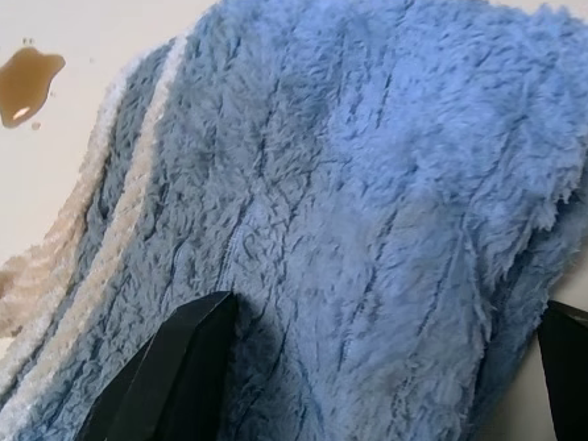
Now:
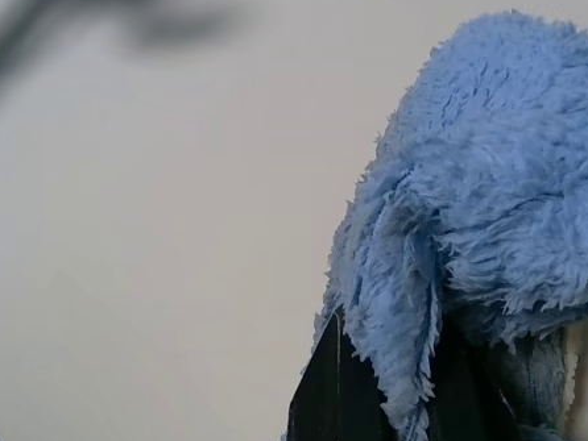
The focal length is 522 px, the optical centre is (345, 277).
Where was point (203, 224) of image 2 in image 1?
out of view
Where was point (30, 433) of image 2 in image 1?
out of view
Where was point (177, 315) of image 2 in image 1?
out of view
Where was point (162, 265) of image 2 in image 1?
out of view
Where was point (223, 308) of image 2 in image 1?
out of view
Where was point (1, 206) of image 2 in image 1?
out of view
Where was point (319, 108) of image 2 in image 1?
out of view
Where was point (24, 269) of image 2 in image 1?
out of view
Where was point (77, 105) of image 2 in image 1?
out of view
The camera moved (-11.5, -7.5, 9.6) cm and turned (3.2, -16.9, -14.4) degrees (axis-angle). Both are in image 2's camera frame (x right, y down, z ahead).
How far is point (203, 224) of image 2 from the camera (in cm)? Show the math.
In image 1: out of view, so can't triangulate
Depth ≈ 18.6 cm
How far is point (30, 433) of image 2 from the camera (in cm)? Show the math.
In image 1: out of view, so can't triangulate
Depth ≈ 18.0 cm
